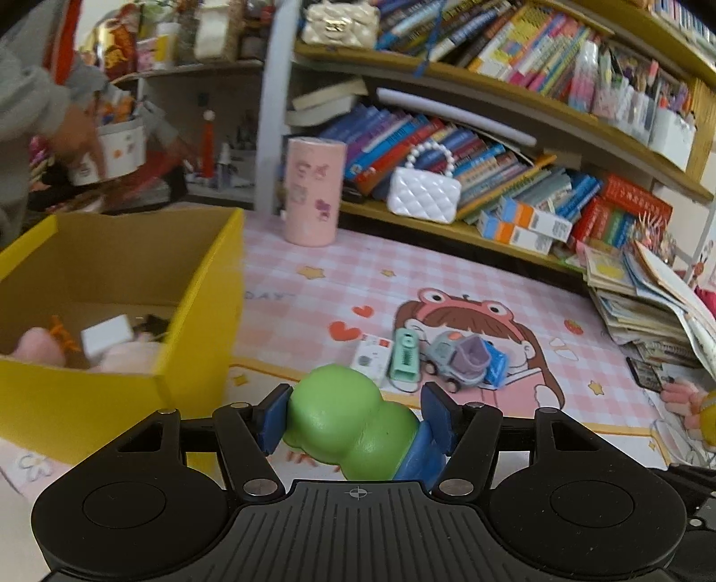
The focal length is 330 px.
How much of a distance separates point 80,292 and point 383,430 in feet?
1.306

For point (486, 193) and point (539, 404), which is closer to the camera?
point (539, 404)

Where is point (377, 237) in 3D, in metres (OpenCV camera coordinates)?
(0.029, -0.127, 0.592)

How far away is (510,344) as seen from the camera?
1.280 feet

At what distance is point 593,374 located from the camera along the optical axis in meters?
0.362

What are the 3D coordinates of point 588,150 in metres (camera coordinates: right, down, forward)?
(0.519, -0.361, 0.567)

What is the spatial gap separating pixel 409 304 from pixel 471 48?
0.499 metres

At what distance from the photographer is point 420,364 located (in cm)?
33.6

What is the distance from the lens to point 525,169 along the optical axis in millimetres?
556

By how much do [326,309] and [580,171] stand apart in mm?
642

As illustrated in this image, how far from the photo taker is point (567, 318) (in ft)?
1.548

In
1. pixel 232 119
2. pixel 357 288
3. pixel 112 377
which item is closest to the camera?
pixel 112 377

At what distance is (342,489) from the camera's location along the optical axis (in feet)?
0.197

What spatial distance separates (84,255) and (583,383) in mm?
612

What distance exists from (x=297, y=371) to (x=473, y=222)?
486 mm

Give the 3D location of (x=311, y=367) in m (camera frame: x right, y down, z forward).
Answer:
(-0.046, 0.055, 0.308)

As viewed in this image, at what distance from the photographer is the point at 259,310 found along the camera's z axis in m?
0.366

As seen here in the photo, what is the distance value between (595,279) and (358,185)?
0.466 m

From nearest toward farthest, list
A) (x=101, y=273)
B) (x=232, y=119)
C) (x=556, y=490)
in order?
(x=556, y=490), (x=101, y=273), (x=232, y=119)

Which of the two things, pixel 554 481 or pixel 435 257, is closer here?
pixel 554 481

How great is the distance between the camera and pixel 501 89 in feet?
1.466

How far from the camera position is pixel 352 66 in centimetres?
51.8

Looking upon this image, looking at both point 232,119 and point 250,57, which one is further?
point 232,119
